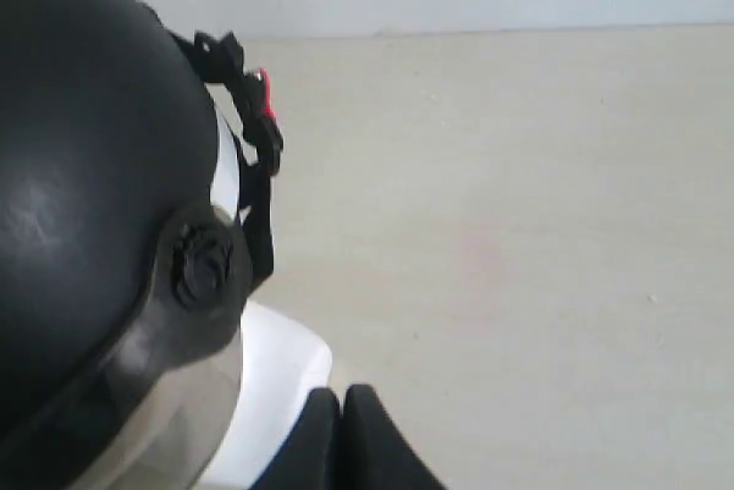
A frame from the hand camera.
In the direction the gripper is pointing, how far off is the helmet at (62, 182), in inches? 3.0
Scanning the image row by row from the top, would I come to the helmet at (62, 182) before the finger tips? yes
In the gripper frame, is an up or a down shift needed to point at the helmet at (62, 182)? up
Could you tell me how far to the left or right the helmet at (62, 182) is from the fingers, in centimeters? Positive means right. -8.1
